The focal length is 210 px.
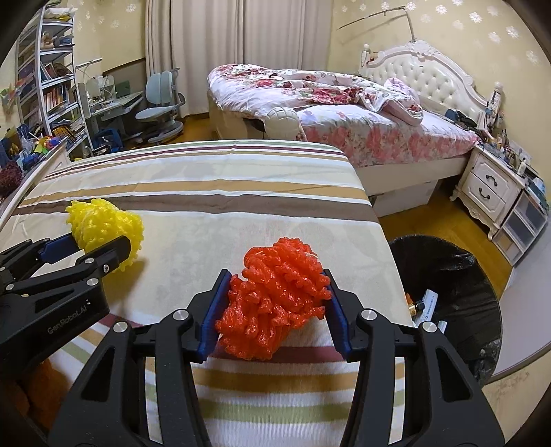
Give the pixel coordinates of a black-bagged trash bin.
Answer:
(458,268)

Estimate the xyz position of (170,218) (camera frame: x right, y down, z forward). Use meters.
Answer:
(-0.108, -0.004, 0.197)

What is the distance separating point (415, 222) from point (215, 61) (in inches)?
105.47

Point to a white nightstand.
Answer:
(488, 182)

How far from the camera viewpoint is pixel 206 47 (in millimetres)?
1792

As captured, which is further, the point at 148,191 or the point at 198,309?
the point at 148,191

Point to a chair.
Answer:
(161,102)

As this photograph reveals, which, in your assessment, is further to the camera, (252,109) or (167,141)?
(167,141)

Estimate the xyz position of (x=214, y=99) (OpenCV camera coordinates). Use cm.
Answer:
(-34.3, -68.3, 101.0)

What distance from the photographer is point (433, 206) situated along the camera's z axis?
1250 millimetres

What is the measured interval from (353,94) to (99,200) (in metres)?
0.900

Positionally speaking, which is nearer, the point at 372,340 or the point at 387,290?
the point at 372,340

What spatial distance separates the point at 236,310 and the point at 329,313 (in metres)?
0.042

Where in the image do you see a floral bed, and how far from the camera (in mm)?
[344, 113], 600 mm

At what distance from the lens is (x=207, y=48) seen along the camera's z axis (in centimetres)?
181.3

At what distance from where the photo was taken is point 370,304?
0.140 meters

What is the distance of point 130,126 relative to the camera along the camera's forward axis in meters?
2.005

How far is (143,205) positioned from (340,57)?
347.6 cm

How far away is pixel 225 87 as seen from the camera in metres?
0.945

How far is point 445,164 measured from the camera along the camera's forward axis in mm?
990

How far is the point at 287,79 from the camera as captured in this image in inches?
42.16
